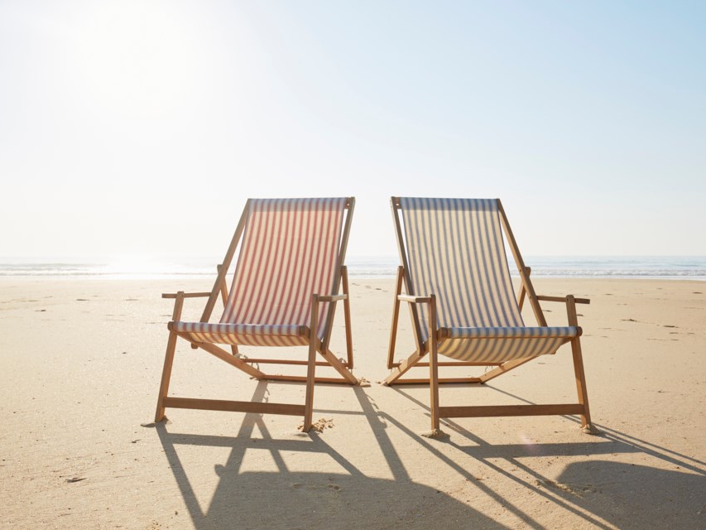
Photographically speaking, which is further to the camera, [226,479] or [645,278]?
[645,278]

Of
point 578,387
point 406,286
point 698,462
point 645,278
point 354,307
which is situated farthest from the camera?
point 645,278

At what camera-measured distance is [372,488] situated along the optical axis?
211cm

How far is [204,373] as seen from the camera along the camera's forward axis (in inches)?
161

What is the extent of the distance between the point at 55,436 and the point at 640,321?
651cm

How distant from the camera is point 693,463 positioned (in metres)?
2.40

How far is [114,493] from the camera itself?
6.62 ft

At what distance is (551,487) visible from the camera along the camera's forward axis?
215 cm

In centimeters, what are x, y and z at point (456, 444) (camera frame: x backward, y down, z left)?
(-268, 86, -50)

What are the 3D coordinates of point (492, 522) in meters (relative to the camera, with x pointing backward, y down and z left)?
(-1.83, 0.85, -0.46)

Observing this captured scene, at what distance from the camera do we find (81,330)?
224 inches

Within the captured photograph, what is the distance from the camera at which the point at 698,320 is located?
6.97 meters

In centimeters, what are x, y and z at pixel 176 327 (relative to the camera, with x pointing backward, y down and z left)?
(-288, 33, 92)

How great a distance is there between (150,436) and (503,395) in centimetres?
219

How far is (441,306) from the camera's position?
3.59 meters

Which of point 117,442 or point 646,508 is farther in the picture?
point 117,442

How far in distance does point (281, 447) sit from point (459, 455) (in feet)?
2.69

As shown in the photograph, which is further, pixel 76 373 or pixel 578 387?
pixel 76 373

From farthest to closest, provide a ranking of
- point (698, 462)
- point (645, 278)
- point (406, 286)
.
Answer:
point (645, 278)
point (406, 286)
point (698, 462)

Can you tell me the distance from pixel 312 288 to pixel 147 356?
1.74 m

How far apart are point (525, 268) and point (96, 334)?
413 centimetres

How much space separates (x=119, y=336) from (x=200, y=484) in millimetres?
3634

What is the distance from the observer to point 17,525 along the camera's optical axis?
1.75 m
